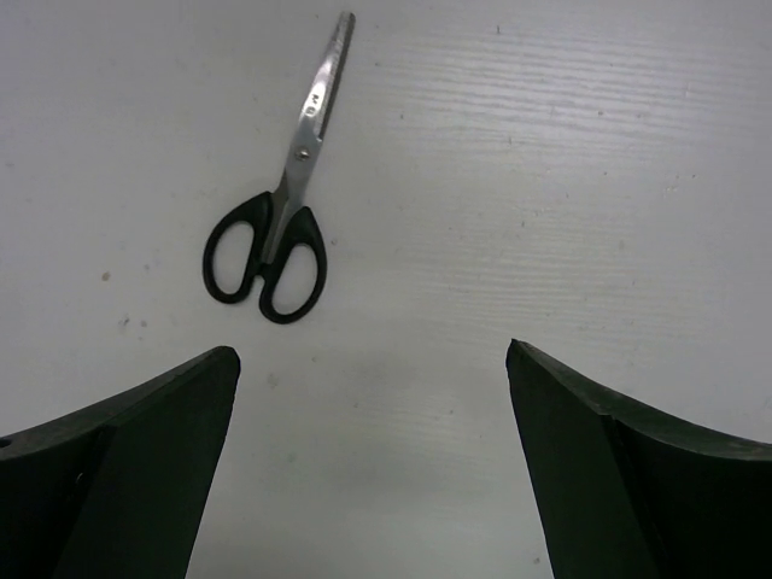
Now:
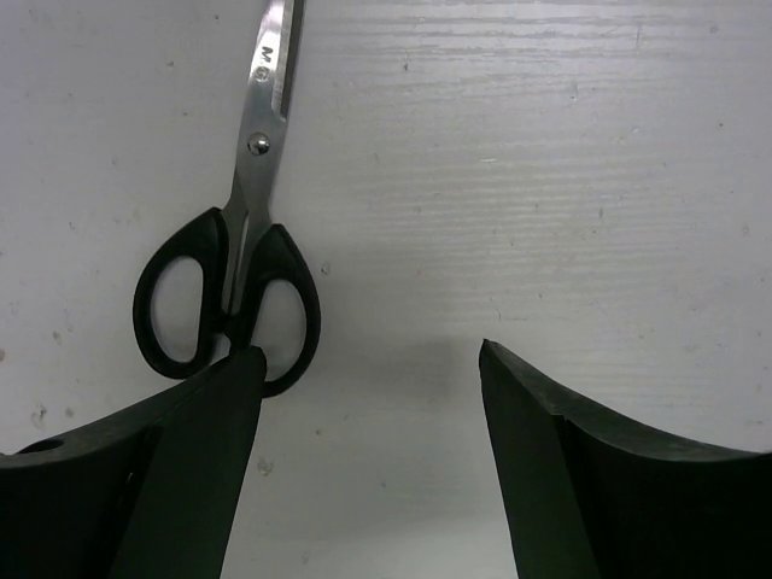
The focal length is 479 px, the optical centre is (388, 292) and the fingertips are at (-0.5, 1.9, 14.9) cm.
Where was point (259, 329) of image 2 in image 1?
[284, 277]
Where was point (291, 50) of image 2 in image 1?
[330, 97]
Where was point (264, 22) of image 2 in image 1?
[317, 75]
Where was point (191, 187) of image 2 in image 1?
[255, 177]
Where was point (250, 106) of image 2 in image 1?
[299, 130]
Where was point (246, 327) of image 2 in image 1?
[276, 273]
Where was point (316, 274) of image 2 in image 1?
[329, 245]
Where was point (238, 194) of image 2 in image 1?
[284, 184]
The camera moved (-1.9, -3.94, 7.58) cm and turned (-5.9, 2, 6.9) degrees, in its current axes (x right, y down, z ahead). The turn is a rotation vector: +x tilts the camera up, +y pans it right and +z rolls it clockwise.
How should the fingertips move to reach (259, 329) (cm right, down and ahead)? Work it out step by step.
In image 1: (284, 277)
Lens distortion: small
Corrected for the turn = (284, 277) rotated by (5.9, -2, -6.9) degrees = (261, 241)
Shift in y = 241 − 329 = -88 px
Pixels from centre = 241 − 292 = -51 px
Depth = (focal length × move down − pixels from centre × move ahead) / shift = (479 × (-3.94) − (-51) × 7.58) / (-88) = (-1887.26 − (-386.58)) / (-88) = -1500.68 / (-88) = 17.1 cm
Right of the camera = (x − centre x) × depth / focal length = (259 − 388) × 17.1 / 479 = -4.6 cm
Down from the camera = (y − centre y) × depth / focal length = (329 − 292) × 17.1 / 479 = 1.3 cm
From the fingertips = (right, down, depth) − fingertips = (-4.6, 1.3, 17.1) − (-0.5, 1.9, 14.9) = (-4.1, -0.6, 2.2) cm
Between the fingers? no
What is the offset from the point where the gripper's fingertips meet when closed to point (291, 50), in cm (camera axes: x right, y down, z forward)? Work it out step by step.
In image 1: (330, 97)
Lens distortion: small
Corrected for the turn = (330, 97) rotated by (5.9, -2, -6.9) degrees = (282, 46)
Shift in x = 282 − 291 = -9 px, too small to triangulate
Estimated depth ≈ 15.0 cm
Right of the camera = (x − centre x) × depth / focal length = (291 − 388) × 15.0 / 479 = -3.0 cm
Down from the camera = (y − centre y) × depth / focal length = (50 − 292) × 15.0 / 479 = -7.6 cm
From the fingertips = (right, down, depth) − fingertips = (-3.0, -7.6, 15.0) − (-0.5, 1.9, 14.9) = (-2.5, -9.5, 0.1) cm
Between the fingers? no
